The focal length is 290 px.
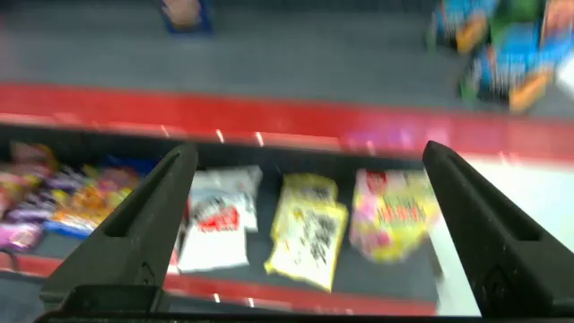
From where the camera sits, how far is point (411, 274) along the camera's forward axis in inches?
23.22

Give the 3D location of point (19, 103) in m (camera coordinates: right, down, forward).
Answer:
(-0.284, -0.064, 0.310)

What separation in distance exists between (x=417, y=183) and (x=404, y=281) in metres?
0.208

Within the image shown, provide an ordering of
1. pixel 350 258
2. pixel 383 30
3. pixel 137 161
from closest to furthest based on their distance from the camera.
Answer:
pixel 383 30
pixel 350 258
pixel 137 161

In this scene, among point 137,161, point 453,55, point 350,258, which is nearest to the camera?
point 453,55

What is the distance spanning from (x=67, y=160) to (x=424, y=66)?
931mm

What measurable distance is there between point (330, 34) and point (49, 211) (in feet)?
2.393

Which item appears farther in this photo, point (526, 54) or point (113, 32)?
point (113, 32)

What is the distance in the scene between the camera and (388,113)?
26.5cm

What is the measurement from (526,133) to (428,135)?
8.0cm

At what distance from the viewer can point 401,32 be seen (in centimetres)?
42.4

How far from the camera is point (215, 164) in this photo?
0.776m

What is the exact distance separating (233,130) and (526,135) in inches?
10.33

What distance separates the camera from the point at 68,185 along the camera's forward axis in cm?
73.7

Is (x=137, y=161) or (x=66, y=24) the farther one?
(x=137, y=161)

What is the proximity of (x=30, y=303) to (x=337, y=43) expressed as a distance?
121.5cm

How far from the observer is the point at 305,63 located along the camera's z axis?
13.46 inches

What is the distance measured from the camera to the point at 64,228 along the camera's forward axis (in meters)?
0.632

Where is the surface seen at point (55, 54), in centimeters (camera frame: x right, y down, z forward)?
(-29.9, -14.1, 37.5)

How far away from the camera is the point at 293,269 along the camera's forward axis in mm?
566

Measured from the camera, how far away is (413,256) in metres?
0.622

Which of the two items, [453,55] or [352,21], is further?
[352,21]

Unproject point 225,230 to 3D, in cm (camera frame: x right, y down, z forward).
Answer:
(-13.1, 13.8, 61.6)
